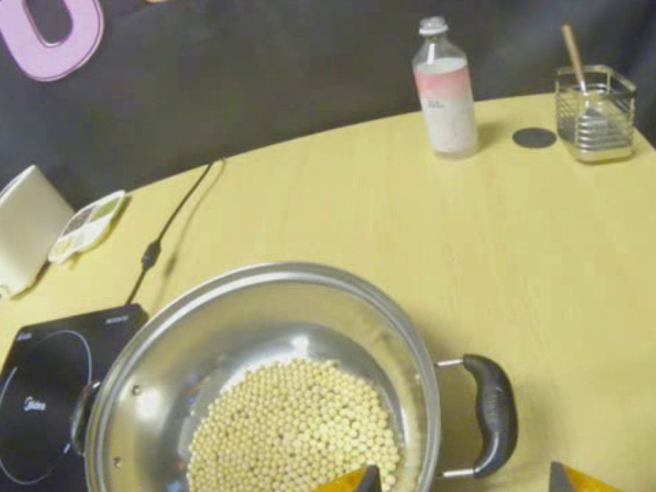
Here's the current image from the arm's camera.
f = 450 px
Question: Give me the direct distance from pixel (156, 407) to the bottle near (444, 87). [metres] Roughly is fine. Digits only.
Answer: 0.47

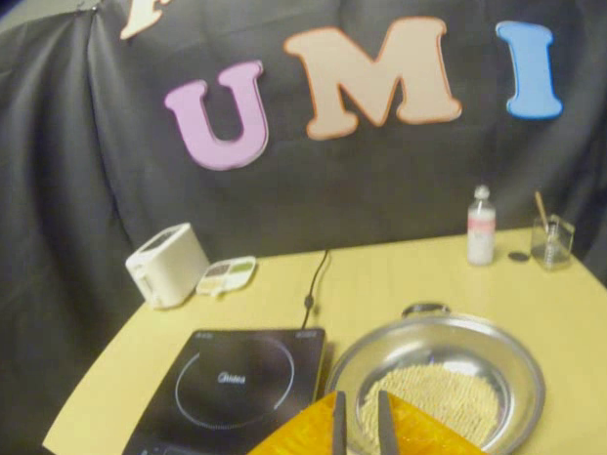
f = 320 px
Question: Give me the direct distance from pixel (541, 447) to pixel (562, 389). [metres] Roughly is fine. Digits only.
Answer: 0.12

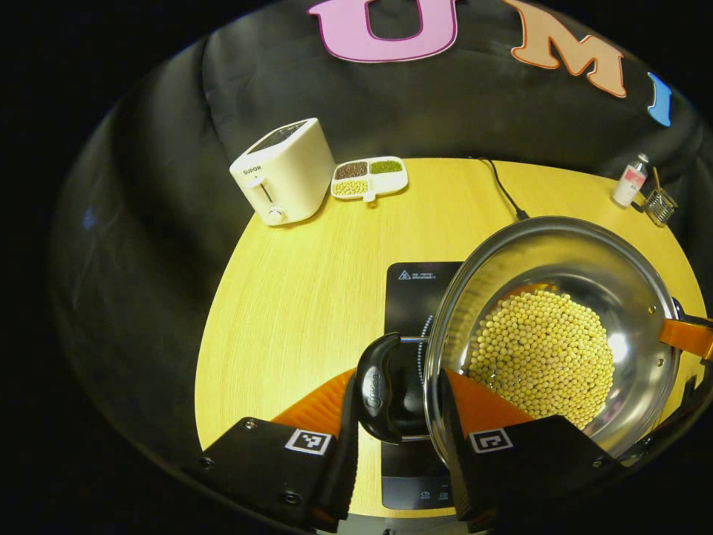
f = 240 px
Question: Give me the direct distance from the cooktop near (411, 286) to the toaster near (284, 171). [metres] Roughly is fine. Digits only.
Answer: 0.26

